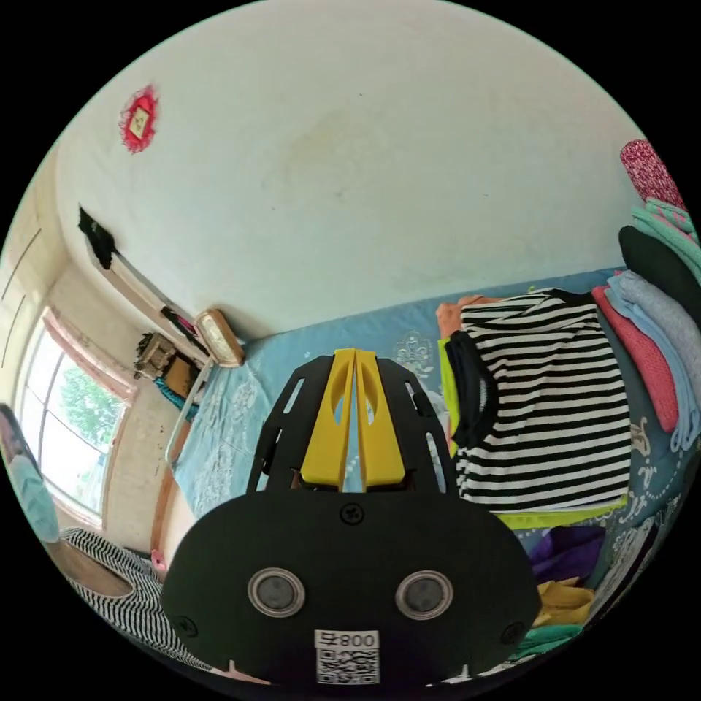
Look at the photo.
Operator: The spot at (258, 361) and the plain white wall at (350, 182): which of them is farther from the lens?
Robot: the spot at (258, 361)
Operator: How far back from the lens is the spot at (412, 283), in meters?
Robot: approximately 0.513 meters
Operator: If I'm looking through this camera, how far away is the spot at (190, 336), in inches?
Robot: approximately 44.4 inches
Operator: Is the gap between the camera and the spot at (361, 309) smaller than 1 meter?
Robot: yes
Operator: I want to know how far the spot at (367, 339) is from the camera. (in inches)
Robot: approximately 22.4 inches
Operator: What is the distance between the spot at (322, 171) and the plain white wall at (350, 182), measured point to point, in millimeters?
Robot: approximately 67 millimeters
